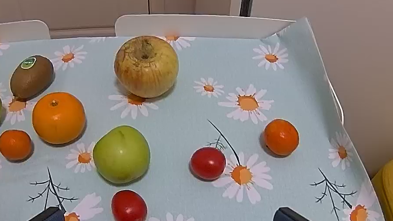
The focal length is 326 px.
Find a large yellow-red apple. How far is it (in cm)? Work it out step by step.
Location: (145, 66)
Opposite edges: (113, 65), (178, 69)
Apparent size = sqrt((178 - 113)^2 + (69 - 65)^2) = 65 px
True size ≈ 7.2 cm
Distance = focal length * true size / apparent size = 326 * 7.2 / 65 = 36.1 cm
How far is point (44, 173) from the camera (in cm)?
31.7
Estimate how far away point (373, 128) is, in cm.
73.5
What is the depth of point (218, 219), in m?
0.287
